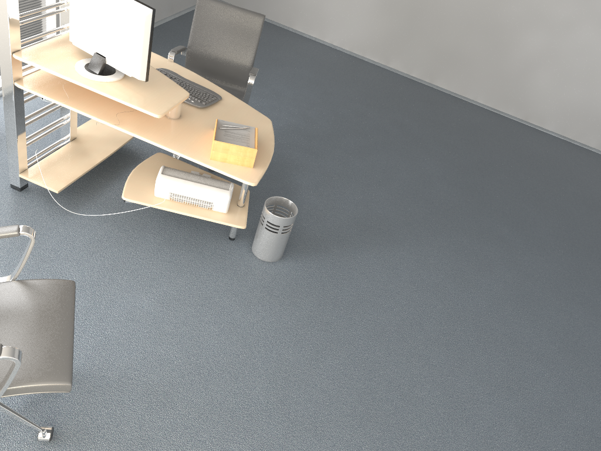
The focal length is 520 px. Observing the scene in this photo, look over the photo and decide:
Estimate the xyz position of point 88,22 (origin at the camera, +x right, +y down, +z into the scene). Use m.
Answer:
(-1.07, -1.03, 2.63)

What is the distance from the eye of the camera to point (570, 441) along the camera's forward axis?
2.87 meters

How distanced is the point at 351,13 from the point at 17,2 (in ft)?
15.3

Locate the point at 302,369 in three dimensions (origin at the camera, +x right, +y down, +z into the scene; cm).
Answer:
(1, 76, 274)

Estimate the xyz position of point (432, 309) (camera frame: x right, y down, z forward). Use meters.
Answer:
(0.86, 0.55, 3.38)

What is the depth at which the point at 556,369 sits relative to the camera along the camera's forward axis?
3.28m

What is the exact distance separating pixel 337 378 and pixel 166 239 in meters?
1.32

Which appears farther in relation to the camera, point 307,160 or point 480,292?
point 307,160

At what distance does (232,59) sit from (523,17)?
3.90 metres

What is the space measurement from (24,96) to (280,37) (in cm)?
411

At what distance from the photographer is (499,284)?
12.4ft

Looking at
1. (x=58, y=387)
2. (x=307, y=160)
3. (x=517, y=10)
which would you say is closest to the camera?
(x=58, y=387)

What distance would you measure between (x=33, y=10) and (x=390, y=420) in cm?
280

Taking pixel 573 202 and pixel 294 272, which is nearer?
pixel 294 272

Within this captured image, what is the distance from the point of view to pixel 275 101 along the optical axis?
507cm

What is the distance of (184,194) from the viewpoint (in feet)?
9.81

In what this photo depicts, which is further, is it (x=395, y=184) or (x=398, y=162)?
(x=398, y=162)

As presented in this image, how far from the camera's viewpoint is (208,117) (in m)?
3.00

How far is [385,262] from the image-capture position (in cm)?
363

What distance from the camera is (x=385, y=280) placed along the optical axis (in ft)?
11.4

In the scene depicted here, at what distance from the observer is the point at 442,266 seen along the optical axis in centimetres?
377

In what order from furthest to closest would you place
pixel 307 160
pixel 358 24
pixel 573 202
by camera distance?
pixel 358 24 > pixel 573 202 > pixel 307 160

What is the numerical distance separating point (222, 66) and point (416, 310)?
2188 mm
